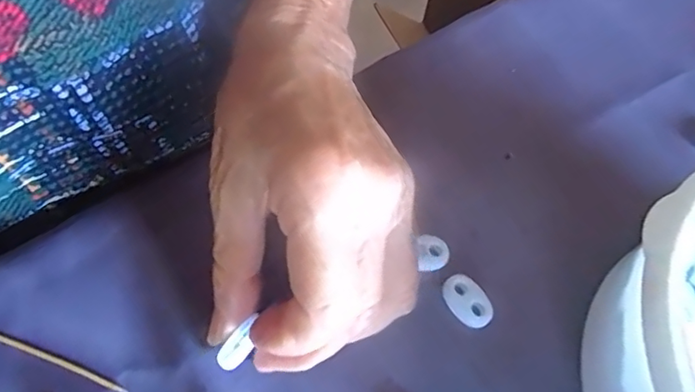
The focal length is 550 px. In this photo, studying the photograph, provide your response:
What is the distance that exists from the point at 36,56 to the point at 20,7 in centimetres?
2.0

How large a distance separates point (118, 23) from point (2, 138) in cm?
6.3

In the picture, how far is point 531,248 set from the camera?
0.813 ft

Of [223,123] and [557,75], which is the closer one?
[223,123]

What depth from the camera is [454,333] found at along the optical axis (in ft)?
0.75

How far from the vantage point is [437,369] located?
22.2 centimetres

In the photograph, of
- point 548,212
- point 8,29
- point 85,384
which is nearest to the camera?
point 8,29

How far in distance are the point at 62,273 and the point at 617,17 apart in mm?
318

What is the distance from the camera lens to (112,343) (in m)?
0.21

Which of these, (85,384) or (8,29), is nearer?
(8,29)

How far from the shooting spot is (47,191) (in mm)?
231

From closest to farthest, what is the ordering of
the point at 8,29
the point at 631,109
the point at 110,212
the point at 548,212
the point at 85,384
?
the point at 8,29, the point at 85,384, the point at 110,212, the point at 548,212, the point at 631,109

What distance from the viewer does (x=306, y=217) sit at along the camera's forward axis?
161mm

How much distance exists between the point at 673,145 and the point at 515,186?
9.1 centimetres

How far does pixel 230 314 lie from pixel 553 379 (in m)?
0.13

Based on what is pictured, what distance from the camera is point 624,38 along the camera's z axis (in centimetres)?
31.5

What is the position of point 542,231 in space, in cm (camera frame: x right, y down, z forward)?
(8.6, 1.5, 25.3)

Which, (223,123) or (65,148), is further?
(65,148)

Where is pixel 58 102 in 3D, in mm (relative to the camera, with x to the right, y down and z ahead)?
(-109, -35, 199)

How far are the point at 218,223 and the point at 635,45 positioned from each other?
0.26 metres

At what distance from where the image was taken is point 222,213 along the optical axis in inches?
7.61

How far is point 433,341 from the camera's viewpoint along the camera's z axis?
0.23 metres

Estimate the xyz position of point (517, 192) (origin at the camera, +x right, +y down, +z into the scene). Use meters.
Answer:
(0.078, -0.002, 0.260)
